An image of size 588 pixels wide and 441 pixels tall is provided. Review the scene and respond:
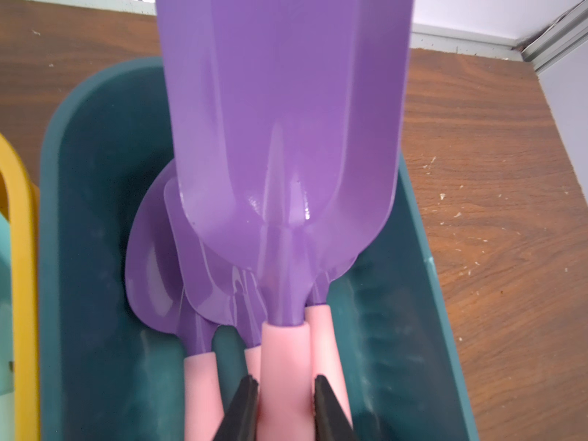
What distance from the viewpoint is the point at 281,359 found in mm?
79

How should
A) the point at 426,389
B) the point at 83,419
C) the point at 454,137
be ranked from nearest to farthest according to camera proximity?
1. the point at 83,419
2. the point at 426,389
3. the point at 454,137

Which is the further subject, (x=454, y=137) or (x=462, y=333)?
(x=454, y=137)

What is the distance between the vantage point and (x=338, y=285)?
6.94 inches

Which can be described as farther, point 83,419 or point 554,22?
point 554,22

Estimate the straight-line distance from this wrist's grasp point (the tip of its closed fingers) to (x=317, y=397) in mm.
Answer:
20

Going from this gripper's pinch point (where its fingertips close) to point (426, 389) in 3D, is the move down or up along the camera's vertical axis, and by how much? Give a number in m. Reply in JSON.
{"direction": "down", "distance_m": 0.033}

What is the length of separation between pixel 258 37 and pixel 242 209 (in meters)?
0.051

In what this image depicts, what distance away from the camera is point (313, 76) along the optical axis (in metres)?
0.084

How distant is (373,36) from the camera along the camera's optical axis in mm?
80

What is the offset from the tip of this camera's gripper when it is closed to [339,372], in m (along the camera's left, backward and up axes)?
(-0.030, -0.046, -0.024)

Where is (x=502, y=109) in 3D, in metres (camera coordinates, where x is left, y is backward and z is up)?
(-0.231, -0.298, 0.115)

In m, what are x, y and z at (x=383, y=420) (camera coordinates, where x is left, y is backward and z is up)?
(-0.058, -0.156, -0.122)

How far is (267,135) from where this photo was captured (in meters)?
0.088

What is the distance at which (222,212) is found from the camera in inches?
3.54

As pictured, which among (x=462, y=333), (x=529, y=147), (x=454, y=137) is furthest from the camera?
(x=529, y=147)

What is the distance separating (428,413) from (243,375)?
10.6cm

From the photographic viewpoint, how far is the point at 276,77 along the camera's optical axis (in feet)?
0.275

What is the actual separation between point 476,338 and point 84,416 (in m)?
0.263

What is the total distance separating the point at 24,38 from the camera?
16.3 centimetres

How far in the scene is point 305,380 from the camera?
77mm

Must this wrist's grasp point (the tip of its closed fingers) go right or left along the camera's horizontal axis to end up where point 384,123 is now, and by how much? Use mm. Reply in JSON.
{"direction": "right", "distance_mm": 35}

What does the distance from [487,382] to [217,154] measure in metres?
0.262

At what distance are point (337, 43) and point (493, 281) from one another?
0.246 meters

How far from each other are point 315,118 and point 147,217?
9.5 cm

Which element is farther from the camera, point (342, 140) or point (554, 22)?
point (554, 22)

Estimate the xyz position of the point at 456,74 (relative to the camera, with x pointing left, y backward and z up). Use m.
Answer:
(-0.174, -0.288, 0.147)
